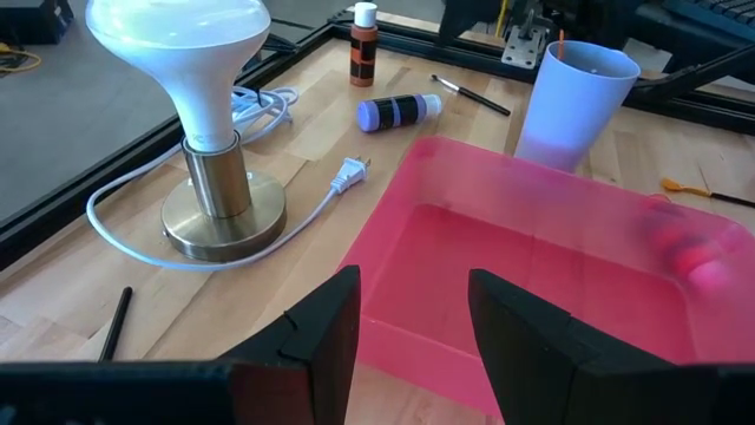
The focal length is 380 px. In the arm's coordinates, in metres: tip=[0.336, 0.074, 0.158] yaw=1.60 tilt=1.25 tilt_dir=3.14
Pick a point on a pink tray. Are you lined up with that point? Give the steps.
Pink tray: at (480, 210)
Where the gripper would land, going straight down: below the image
Gap right in the image ≈ 0.092 m
Gap up in the image ≈ 0.200 m
Image right, in the arm's axes = (cos(yaw), sin(yaw)) = (cos(1.60), sin(1.60)) = (-0.029, 1.000)
Image up, in the arm's axes = (-sin(yaw), cos(yaw)) = (-1.000, -0.029)
Move = gap right × image right + gap up × image up = 0.092 × (-0.029, 1.000) + 0.200 × (-1.000, -0.029) = (-0.203, 0.086) m
New position = tip + move = (0.336, 0.074) + (-0.203, 0.086) = (0.133, 0.160) m
Length of the move = √((-0.203)² + 0.086²) = 0.220 m
Lined up (within 0.02 m)? 0.220 ≥ 0.02, so no
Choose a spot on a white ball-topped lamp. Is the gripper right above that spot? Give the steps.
White ball-topped lamp: at (190, 40)
Where the gripper would land, going straight down: below the image
Gap right in the image ≈ -0.108 m
Gap up in the image ≈ 0.128 m
Image right, in the arm's axes = (cos(yaw), sin(yaw)) = (cos(1.60), sin(1.60)) = (-0.029, 1.000)
Image up, in the arm's axes = (-sin(yaw), cos(yaw)) = (-1.000, -0.029)
Move = gap right × image right + gap up × image up = -0.108 × (-0.029, 1.000) + 0.128 × (-1.000, -0.029) = (-0.125, -0.112) m
New position = tip + move = (0.336, 0.074) + (-0.125, -0.112) = (0.211, -0.038) m
Length of the move = √((-0.125)² + (-0.112)²) = 0.168 m
Lined up (within 0.02 m)? 0.168 ≥ 0.02, so no
